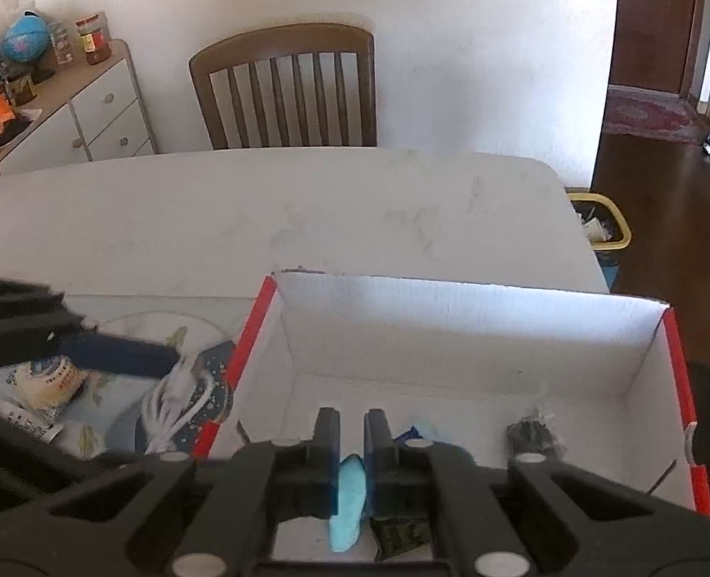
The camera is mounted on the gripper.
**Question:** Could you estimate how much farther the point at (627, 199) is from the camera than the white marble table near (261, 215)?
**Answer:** 118.3 cm

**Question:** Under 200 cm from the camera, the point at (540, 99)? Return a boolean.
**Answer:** True

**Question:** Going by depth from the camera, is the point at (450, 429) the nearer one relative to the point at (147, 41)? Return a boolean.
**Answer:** True

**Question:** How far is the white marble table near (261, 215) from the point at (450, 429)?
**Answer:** 33.5 cm

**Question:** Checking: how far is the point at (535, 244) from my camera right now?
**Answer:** 50.9 cm

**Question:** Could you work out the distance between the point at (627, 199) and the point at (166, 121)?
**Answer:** 163.0 cm

